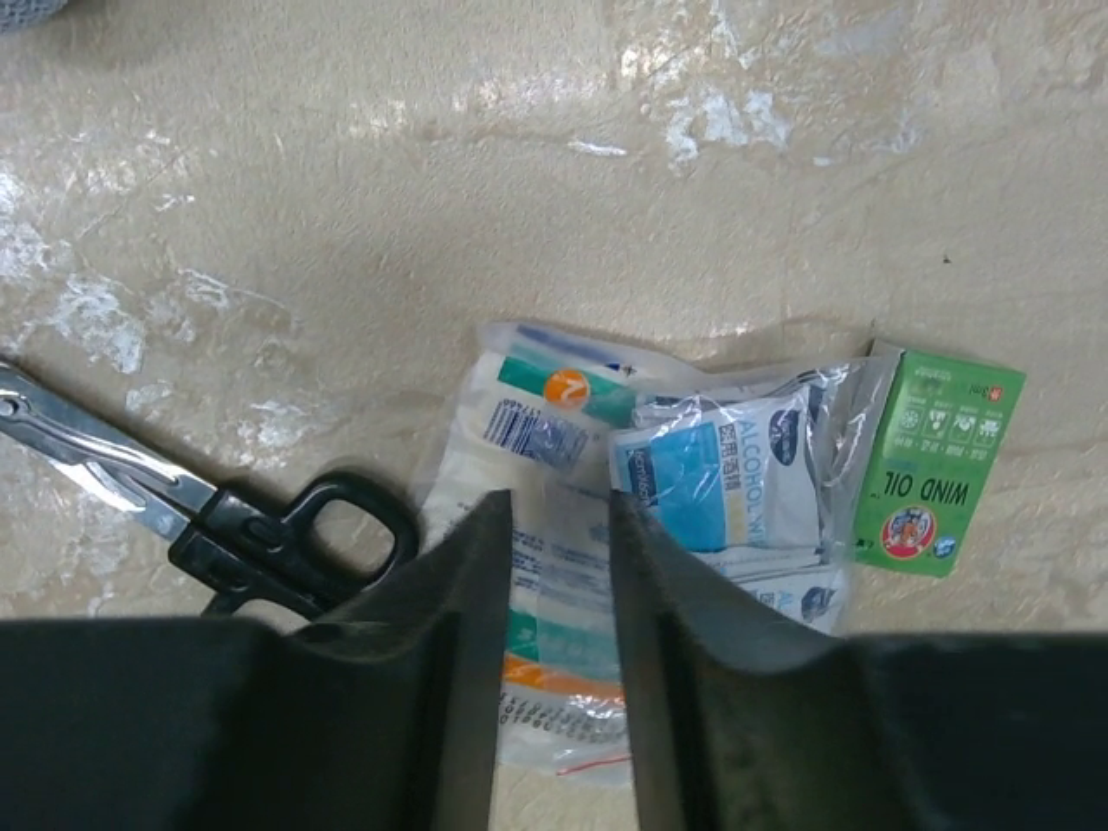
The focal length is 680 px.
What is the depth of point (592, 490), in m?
0.163
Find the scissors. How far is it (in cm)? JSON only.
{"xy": [248, 546], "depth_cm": 16.0}
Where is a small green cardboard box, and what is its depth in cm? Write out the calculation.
Pixel: (947, 407)
Edges: (903, 569), (949, 358)
Apparent span = sqrt((949 - 903)^2 + (569 - 358)^2) = 216 px
Physical span: about 5.6 cm
Depth = focal length * physical span / apparent span = 680 * 5.6 / 216 = 17.6 cm
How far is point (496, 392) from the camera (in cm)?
15.5
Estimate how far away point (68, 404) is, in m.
0.146
